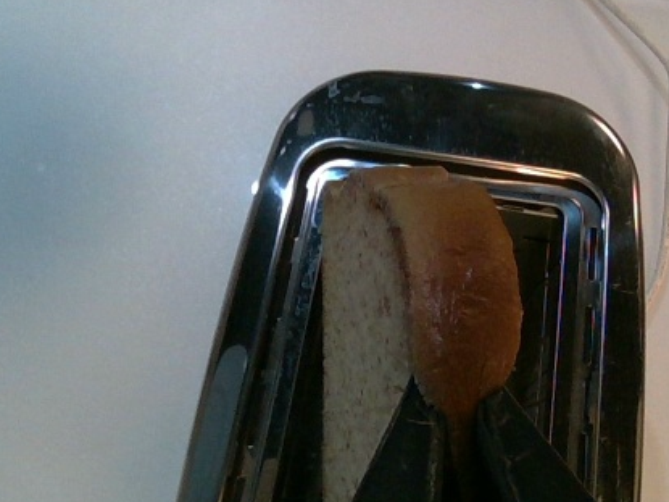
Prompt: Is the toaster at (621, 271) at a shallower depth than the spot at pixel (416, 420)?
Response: no

